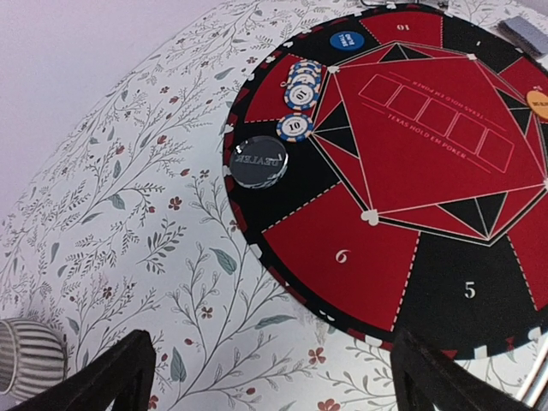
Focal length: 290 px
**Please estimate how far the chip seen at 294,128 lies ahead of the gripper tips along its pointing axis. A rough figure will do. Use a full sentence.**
Only counting the approach direction, the chip seen at 294,128 is forward of the fingertip plane by 25 cm.

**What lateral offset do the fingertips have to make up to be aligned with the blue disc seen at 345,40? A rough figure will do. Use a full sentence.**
Measured left/right from the fingertips, the blue disc seen at 345,40 sits 10 cm to the right.

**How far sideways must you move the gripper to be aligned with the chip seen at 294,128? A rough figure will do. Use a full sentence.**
Laterally, the chip seen at 294,128 lies away from the gripper tips by 2 cm to the right.

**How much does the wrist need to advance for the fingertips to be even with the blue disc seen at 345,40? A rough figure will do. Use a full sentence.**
Looking down the gripper's axis, the fingertips are behind the blue disc seen at 345,40 by 36 cm.

